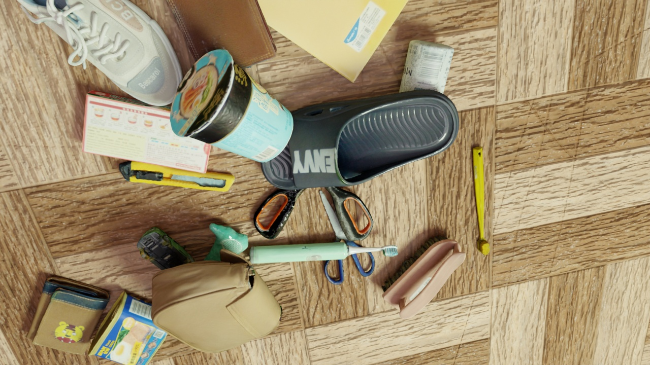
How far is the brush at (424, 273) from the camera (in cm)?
73.9
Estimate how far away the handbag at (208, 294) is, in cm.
65.5
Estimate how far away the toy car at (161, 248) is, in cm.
67.0
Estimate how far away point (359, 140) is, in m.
0.548
